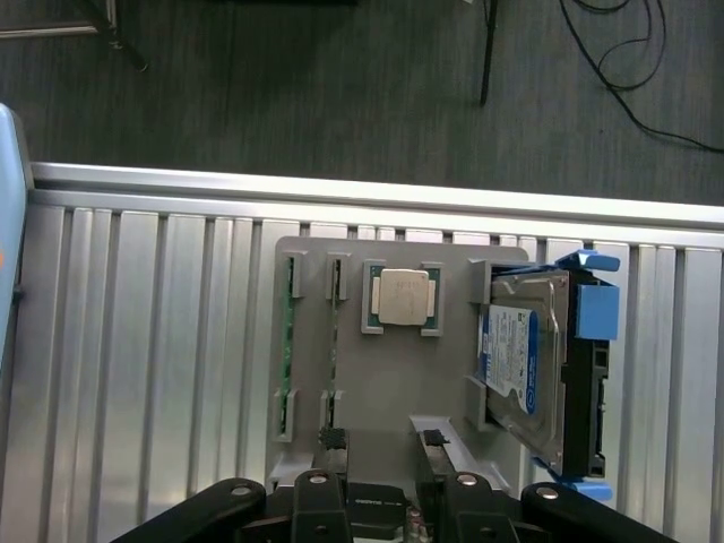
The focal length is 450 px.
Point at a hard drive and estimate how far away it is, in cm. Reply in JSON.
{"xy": [544, 344], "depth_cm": 23.8}
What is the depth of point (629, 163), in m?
1.239
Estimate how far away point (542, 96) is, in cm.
124.0
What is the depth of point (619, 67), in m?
1.254
